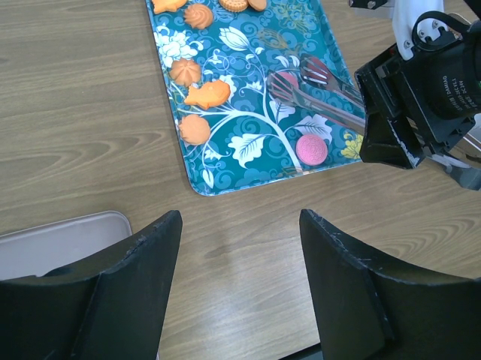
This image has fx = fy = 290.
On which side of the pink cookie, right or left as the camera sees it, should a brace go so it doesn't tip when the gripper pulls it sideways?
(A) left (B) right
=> A
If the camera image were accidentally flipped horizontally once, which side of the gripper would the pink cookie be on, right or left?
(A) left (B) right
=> A
